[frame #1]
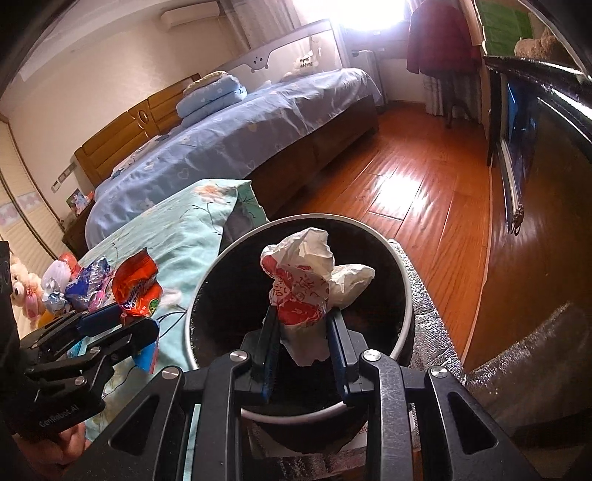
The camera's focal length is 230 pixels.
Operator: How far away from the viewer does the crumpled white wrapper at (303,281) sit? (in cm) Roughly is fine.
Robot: 11
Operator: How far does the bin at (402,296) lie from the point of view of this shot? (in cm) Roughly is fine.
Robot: 16
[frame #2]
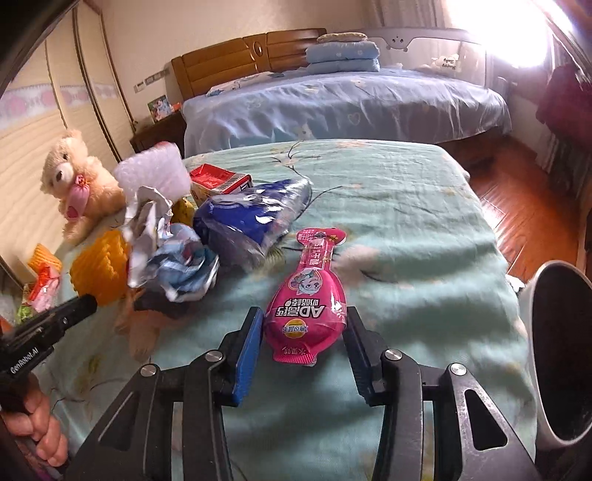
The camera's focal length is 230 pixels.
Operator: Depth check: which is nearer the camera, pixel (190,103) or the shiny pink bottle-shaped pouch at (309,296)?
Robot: shiny pink bottle-shaped pouch at (309,296)
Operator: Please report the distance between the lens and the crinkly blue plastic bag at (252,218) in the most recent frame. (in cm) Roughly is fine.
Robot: 14
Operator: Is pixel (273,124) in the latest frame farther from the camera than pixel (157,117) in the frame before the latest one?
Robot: No.
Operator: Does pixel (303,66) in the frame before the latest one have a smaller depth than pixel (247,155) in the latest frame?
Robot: No.
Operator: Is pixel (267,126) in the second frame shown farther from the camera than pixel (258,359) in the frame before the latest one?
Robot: Yes.
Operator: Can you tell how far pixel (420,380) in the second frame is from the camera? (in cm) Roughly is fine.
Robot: 6
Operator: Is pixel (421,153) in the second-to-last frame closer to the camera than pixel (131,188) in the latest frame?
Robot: No.
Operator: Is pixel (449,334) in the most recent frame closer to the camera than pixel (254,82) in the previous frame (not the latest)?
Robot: Yes.
